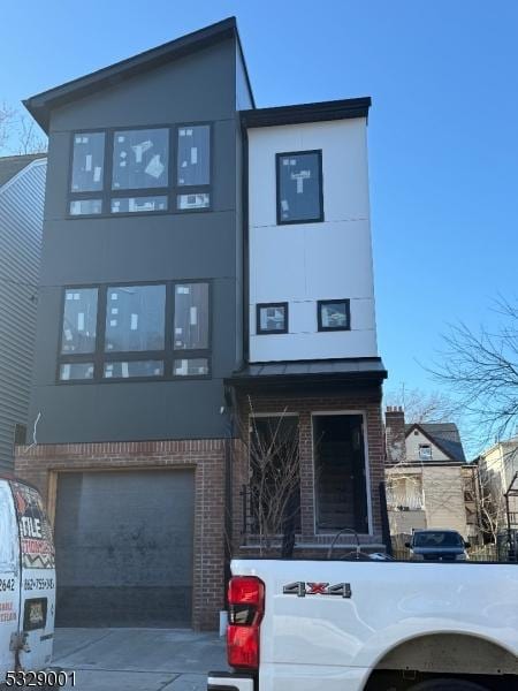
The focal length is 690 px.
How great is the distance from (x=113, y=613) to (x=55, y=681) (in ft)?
18.0

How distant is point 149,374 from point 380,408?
3964 mm

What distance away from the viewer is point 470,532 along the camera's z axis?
4078 centimetres

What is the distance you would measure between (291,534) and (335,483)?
6.40ft

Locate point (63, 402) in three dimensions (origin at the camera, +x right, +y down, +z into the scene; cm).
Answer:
(-331, 97, 1177)

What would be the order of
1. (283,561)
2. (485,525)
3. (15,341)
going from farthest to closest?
(485,525), (15,341), (283,561)

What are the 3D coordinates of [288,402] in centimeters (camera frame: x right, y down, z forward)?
(51, 99, 1205)

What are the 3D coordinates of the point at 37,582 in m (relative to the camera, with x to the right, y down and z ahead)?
(-1.76, 1.88, 5.53)

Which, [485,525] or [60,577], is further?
[485,525]

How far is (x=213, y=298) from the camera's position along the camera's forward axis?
39.1ft

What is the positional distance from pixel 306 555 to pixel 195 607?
188 centimetres

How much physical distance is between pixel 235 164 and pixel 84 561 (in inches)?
288

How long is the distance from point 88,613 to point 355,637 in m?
8.60

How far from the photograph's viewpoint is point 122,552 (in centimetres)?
1109

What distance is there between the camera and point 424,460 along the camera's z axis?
134 feet

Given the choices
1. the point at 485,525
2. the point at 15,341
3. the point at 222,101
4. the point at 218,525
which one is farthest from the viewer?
the point at 485,525

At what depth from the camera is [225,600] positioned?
10.5 m

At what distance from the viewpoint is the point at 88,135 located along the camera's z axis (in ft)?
43.2

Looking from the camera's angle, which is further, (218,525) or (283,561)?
(218,525)

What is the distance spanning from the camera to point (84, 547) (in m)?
11.2

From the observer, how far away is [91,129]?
43.1 feet

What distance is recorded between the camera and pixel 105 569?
36.3 ft

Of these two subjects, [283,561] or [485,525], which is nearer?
[283,561]
